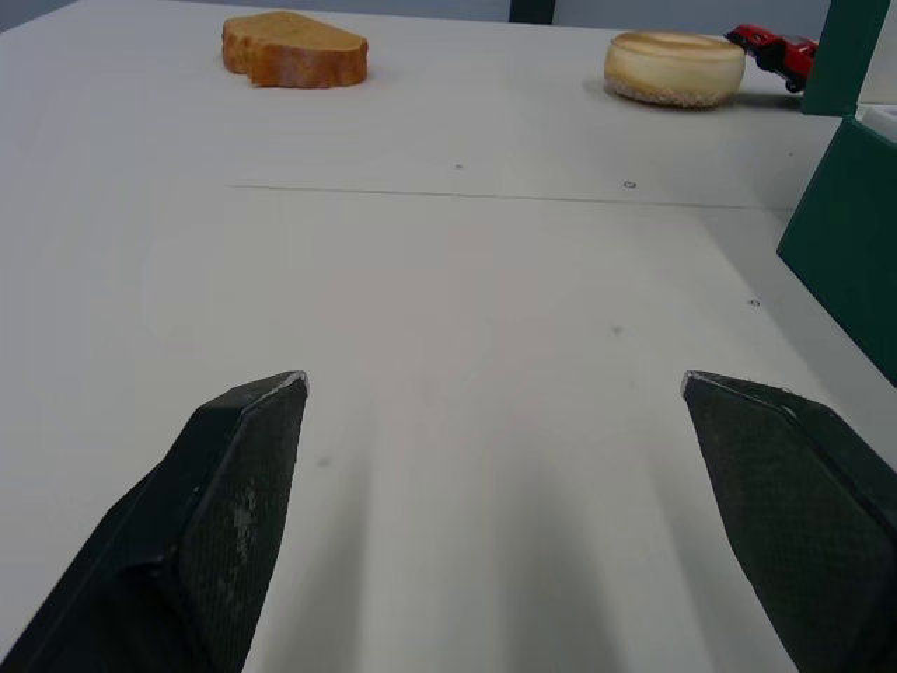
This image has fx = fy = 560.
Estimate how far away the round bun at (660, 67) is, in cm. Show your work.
Physical size ≈ 8.9 cm
Endpoints: (605, 61), (742, 76)
Apparent size = √((742 - 605)² + (76 - 61)²) = 138 px
Distance = focal length · physical size / apparent size = 560 · 8.9 / 138 = 36.1 cm
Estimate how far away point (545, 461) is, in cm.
14.3
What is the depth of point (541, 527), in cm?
12.9
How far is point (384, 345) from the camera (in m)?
0.17
